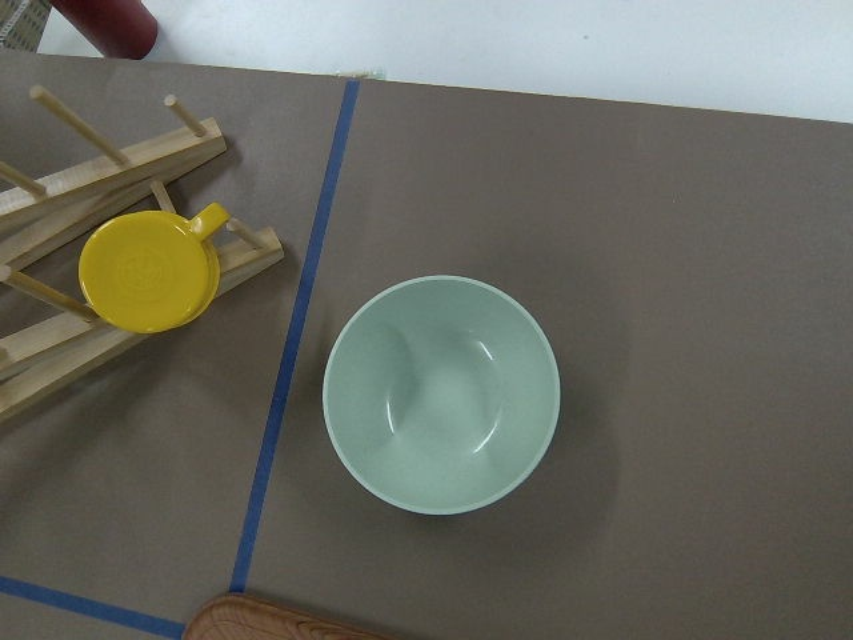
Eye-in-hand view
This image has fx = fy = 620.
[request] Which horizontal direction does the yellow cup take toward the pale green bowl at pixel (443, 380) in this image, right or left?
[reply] right
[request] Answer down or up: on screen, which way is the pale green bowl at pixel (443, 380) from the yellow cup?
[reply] down
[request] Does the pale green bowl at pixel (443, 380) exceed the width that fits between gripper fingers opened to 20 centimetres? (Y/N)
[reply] N
